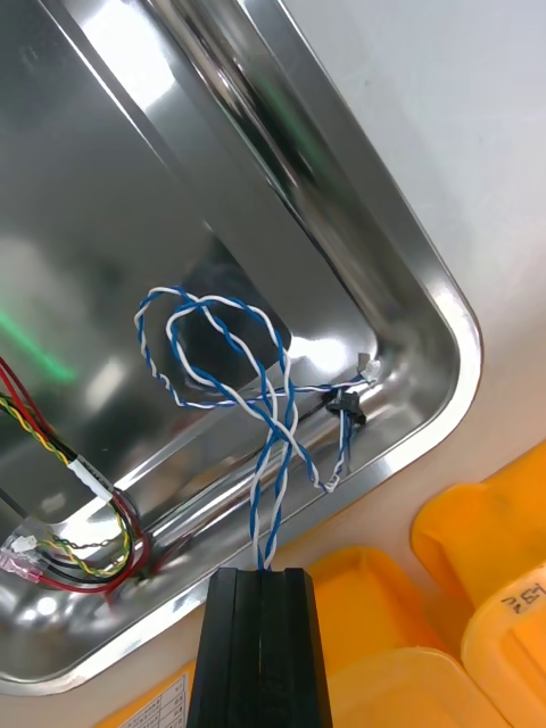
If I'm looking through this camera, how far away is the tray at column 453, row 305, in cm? about 15.9 centimetres
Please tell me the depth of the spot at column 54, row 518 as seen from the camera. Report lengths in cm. about 20.6 centimetres
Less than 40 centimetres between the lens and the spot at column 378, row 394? yes
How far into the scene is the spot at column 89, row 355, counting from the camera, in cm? about 18.6 centimetres
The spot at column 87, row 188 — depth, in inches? about 6.6 inches
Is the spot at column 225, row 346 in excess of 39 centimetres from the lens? no
